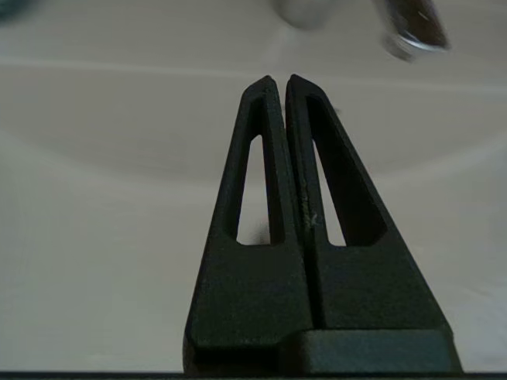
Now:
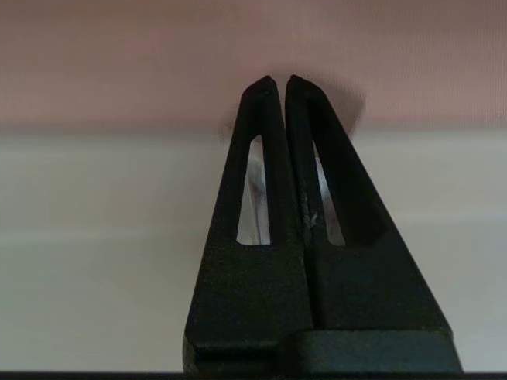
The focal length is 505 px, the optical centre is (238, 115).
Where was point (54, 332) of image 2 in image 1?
[168, 17]
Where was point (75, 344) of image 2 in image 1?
[184, 26]
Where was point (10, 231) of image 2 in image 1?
out of view
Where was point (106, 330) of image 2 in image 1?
[204, 22]
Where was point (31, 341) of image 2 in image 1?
[154, 19]
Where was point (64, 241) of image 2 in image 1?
out of view
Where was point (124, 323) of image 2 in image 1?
[215, 20]
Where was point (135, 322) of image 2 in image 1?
[222, 21]
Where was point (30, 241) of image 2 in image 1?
out of view
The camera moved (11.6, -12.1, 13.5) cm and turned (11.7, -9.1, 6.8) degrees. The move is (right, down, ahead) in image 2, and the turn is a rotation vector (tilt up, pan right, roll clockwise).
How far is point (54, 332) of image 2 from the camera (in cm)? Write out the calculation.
Same point in image 1: (168, 17)
Lens distortion: small
With the camera's turn undone = (168, 17) rotated by (-11.7, 9.1, -6.8) degrees = (244, 126)
Parallax in y = 126 - 332 = -206 px
Pixels from centre = 126 - 115 = 11 px
Depth = (focal length × move down - pixels from centre × move ahead) / parallax = (505 × (-12.1) - 11 × 13.5) / (-206) = (-6110.5 - 148.5) / (-206) = -6259 / (-206) = 30.4 cm
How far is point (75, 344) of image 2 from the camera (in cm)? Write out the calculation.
Same point in image 1: (184, 26)
Lens distortion: small
With the camera's turn undone = (184, 26) rotated by (-11.7, 9.1, -6.8) degrees = (261, 132)
Parallax in y = 132 - 344 = -212 px
Pixels from centre = 132 - 115 = 17 px
Depth = (focal length × move down - pixels from centre × move ahead) / parallax = (505 × (-12.1) - 17 × 13.5) / (-212) = (-6110.5 - 229.5) / (-212) = -6340 / (-212) = 29.9 cm
